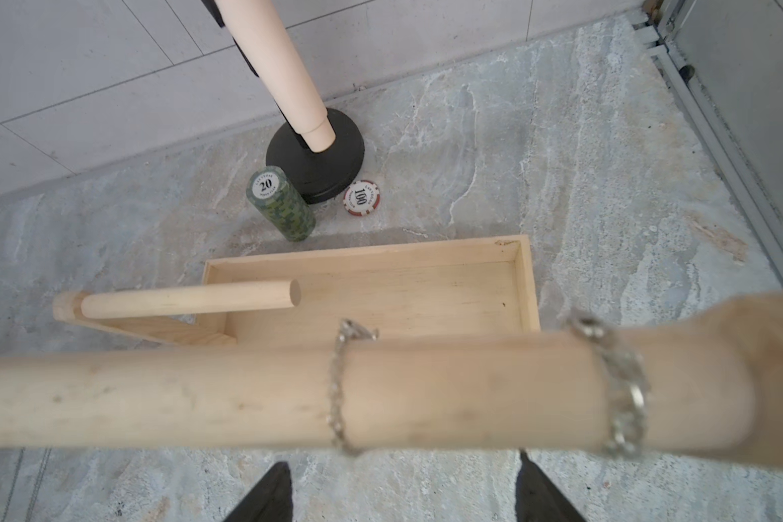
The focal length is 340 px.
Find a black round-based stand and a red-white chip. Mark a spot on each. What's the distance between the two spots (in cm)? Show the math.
Black round-based stand: pixel (319, 173), depth ~ 36.9 cm
Red-white chip: pixel (363, 197), depth ~ 36.5 cm
Difference in the image plane ~ 5.4 cm
Depth difference = 36.9 - 36.5 = 0.4 cm
Straight-line distance = sqrt(difference in the image plane**2 + depth difference**2) = sqrt(5.4**2 + 0.4**2) = 5.4 cm
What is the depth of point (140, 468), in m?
0.32
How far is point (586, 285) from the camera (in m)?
0.30
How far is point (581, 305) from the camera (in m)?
0.29
